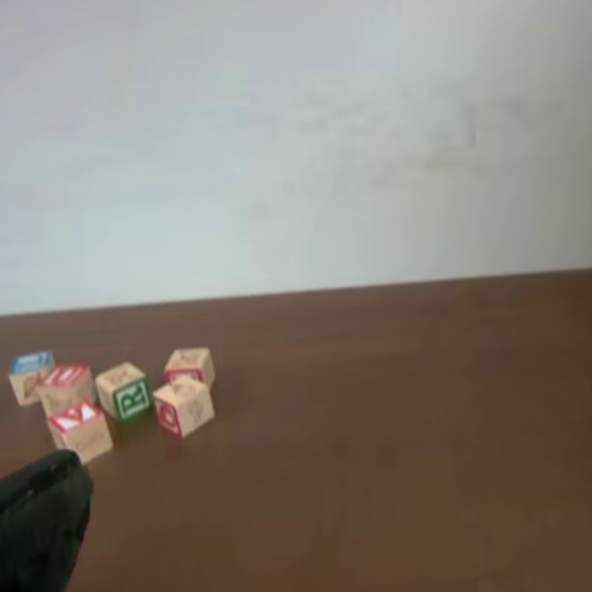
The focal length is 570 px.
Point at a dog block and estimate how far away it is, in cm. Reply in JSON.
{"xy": [78, 425], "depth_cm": 39.9}
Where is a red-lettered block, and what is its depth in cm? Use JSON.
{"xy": [67, 390], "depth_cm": 44.6}
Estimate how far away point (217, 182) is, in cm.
60.0
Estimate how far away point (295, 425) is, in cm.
43.1
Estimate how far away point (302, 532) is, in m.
0.34
